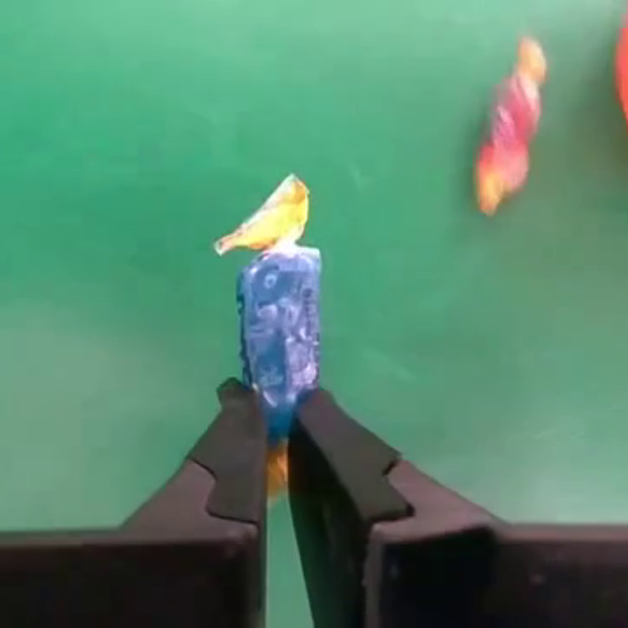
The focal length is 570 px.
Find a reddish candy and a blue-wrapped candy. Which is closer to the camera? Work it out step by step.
Reddish candy: pixel (508, 128), depth ≈ 18.6 cm
Blue-wrapped candy: pixel (278, 323), depth ≈ 9.9 cm
Comparison: 9.9 < 18.6
Closer: blue-wrapped candy
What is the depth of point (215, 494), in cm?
6.5
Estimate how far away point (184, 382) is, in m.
0.187
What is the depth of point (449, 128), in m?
0.192
